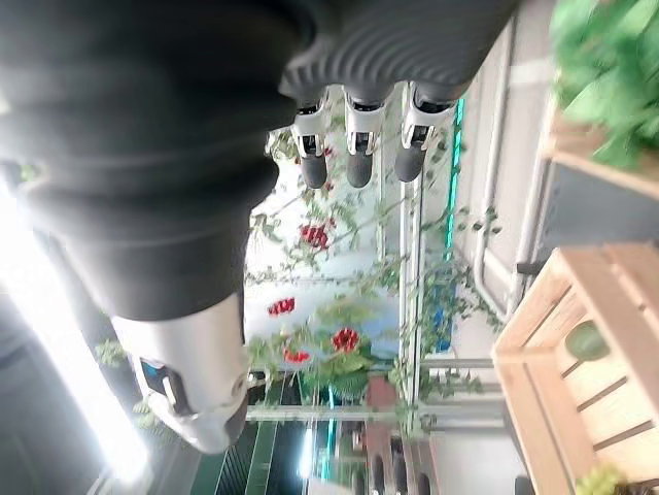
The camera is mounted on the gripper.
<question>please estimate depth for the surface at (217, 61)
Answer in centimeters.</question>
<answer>5.0 centimeters.</answer>
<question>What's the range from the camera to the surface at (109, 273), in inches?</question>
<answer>2.6 inches.</answer>
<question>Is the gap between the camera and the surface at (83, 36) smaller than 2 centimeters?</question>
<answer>No.</answer>
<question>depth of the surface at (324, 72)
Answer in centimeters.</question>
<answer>8.0 centimeters.</answer>
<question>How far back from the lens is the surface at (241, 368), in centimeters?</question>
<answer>10.1 centimeters.</answer>
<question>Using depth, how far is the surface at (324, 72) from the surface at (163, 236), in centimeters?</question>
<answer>5.5 centimeters.</answer>
